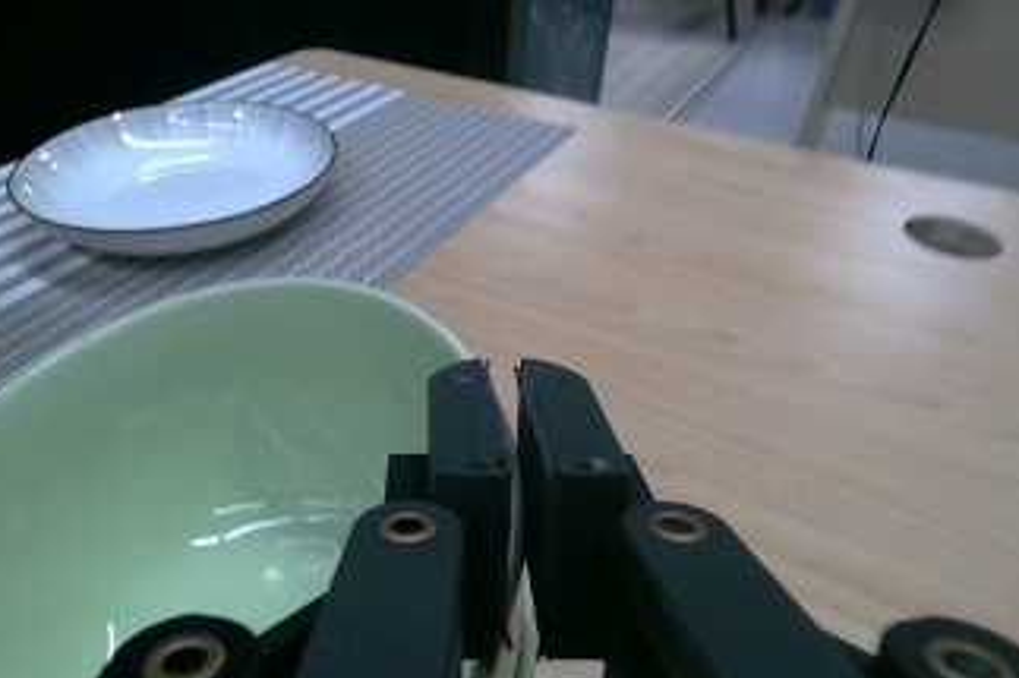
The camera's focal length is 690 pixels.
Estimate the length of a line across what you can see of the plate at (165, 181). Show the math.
Real size ~ 17.2 cm
Opposite edges: (7, 191), (328, 168)
Size in pixels = sqrt((328 - 7)**2 + (191 - 168)**2) = 322 px
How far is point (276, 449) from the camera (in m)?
0.178
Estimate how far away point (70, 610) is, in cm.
15.9
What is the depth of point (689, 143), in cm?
48.8
